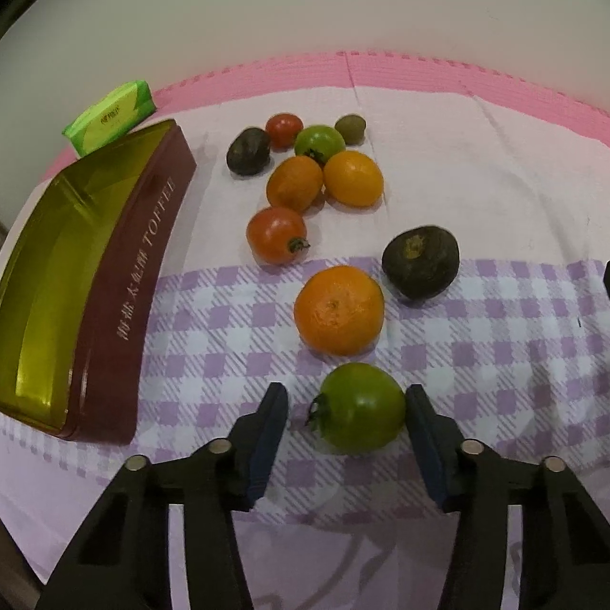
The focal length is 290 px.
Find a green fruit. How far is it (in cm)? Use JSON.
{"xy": [357, 412], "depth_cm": 9.9}
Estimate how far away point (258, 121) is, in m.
0.228
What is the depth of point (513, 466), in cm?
6.7
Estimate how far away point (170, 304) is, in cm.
15.1
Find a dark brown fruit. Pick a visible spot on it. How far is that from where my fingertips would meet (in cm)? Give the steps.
Where the fingertips would meet: at (343, 388), depth ~ 13.1 cm
Dark brown fruit: at (421, 260), depth ~ 13.3 cm
Ahead = object depth - fingertip depth = 13.3 - 13.1 = 0.2 cm
Right of the fingertips ~ 3.6 cm
Down from the fingertips ~ -5.9 cm
Total distance = sqrt(ahead**2 + right**2 + down**2) = sqrt(0.2**2 + 3.6**2 + (-5.9)**2) = 6.9 cm
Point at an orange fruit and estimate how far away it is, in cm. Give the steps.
Location: (339, 311)
Opposite edges: (293, 310), (383, 310)
Size in the image = 383 - 293 = 90 px
Physical size ~ 3.8 cm
Distance from the camera = focal length * physical size / size in the image = 290 * 3.8 / 90 = 12.2 cm
